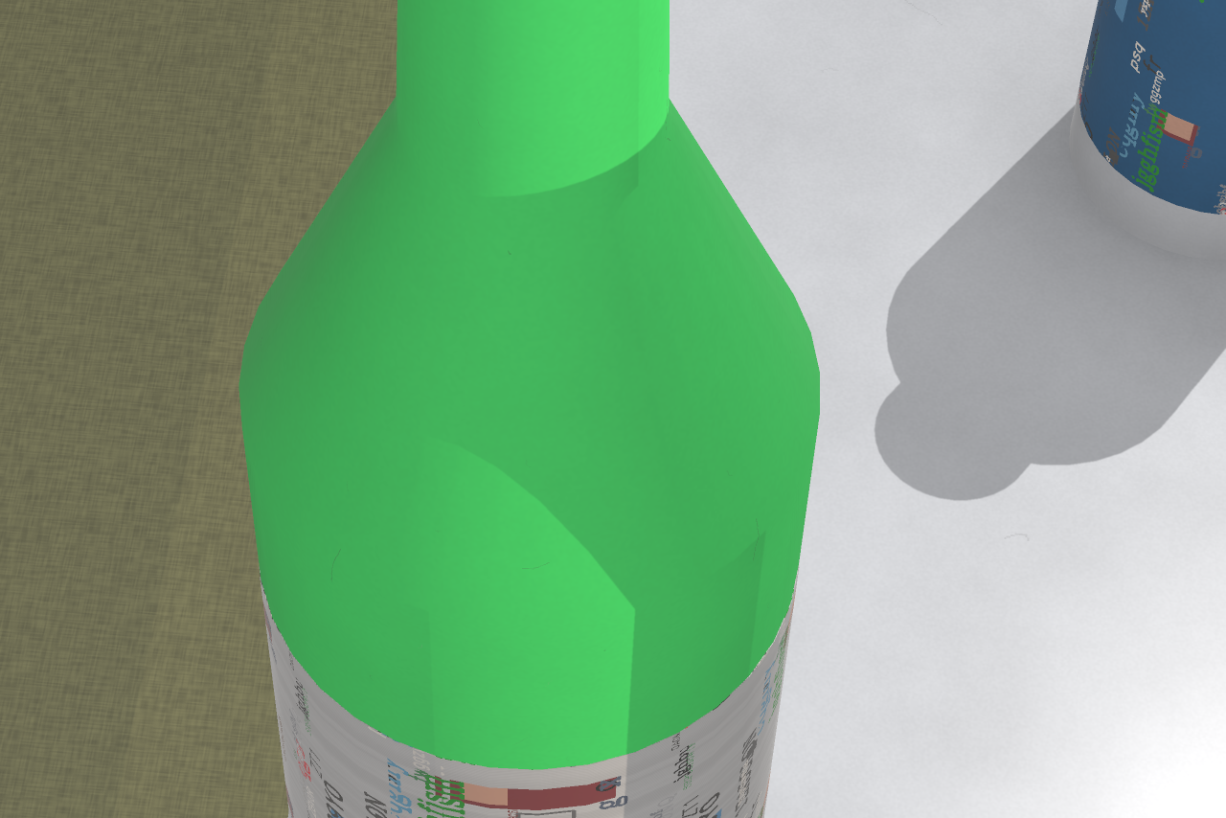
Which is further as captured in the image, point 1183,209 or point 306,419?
point 1183,209

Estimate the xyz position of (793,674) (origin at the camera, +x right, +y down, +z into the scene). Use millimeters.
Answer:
(35, 52, 585)

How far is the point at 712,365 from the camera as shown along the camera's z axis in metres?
0.364

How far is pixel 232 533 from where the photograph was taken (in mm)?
1675

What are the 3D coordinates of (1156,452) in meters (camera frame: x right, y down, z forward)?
(0.112, 0.009, 0.619)

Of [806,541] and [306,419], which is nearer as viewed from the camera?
[306,419]

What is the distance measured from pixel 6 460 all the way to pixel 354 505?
136.7cm

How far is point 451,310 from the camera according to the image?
1.150ft

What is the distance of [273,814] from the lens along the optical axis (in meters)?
1.571

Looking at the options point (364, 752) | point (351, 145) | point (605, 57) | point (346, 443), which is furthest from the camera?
point (351, 145)

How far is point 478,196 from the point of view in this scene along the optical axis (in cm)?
34.1

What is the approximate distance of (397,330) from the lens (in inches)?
14.01

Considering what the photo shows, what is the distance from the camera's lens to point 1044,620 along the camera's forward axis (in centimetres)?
59.4

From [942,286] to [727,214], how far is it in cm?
28.0

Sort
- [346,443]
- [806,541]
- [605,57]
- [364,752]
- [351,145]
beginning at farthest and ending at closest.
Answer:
1. [351,145]
2. [806,541]
3. [364,752]
4. [346,443]
5. [605,57]

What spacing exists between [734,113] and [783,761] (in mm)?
165

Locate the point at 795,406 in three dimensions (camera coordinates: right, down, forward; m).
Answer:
(0.023, 0.000, 0.383)

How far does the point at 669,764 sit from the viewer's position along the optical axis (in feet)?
1.344

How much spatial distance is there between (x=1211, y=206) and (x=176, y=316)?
1.192 metres

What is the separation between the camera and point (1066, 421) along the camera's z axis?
24.51 inches

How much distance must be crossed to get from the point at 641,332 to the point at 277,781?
125.9 centimetres

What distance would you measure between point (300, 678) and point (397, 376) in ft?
0.228
